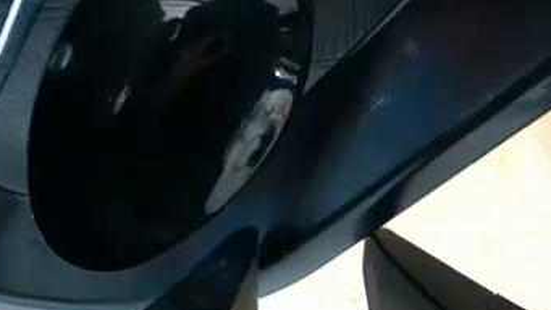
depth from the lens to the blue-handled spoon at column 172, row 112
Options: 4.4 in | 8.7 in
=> 4.4 in
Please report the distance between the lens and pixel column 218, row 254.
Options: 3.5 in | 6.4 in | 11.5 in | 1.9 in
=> 3.5 in
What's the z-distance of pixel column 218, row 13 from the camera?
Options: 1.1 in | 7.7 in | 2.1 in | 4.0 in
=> 4.0 in
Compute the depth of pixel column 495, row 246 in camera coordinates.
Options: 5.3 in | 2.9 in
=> 5.3 in
